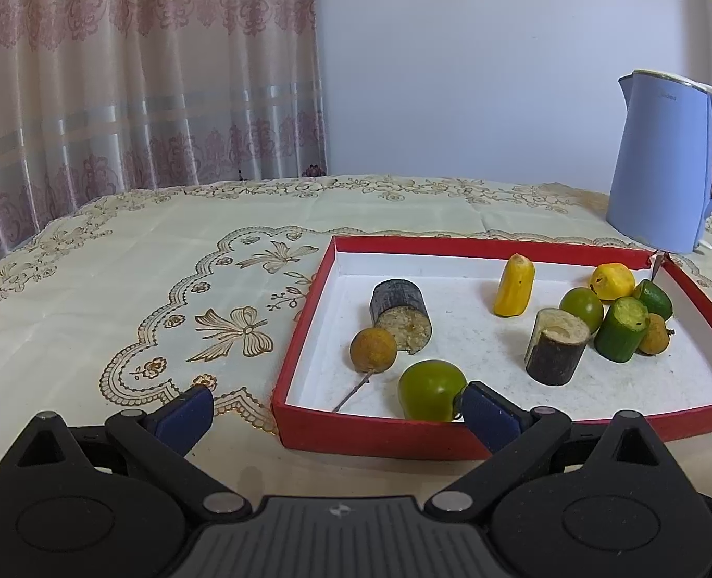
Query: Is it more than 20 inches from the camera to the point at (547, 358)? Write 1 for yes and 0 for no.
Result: 0
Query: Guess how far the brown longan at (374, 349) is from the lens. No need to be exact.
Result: 8 inches
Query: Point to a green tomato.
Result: (429, 389)
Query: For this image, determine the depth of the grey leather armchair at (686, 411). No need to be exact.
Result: grey leather armchair not found
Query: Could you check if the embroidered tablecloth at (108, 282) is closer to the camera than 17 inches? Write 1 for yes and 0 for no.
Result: 1
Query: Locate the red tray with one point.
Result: (374, 433)
